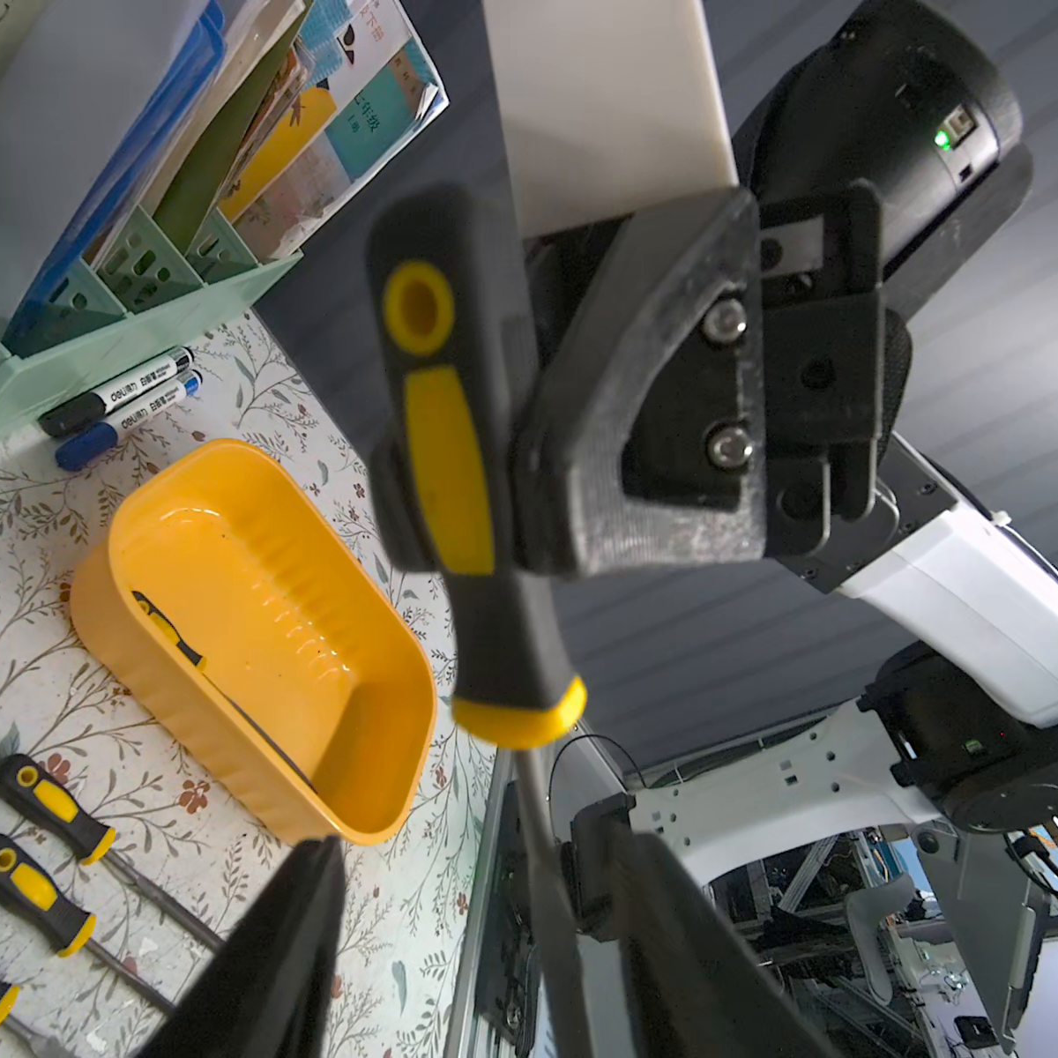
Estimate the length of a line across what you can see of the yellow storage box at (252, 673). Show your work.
Real size ≈ 16.2 cm
Edges: (182, 743), (361, 567)
Size in pixels = sqrt((361 - 182)^2 + (743 - 567)^2) = 251 px
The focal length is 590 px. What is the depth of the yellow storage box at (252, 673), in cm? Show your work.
Depth = focal length * real size / size in pixels = 590 * 16.2 / 251 = 38.1 cm
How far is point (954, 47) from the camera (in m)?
0.163
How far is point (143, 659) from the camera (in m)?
0.299
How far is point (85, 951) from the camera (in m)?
0.263
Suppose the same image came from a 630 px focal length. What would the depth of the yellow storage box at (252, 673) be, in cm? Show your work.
Depth = focal length * real size / size in pixels = 630 * 16.2 / 251 = 40.7 cm
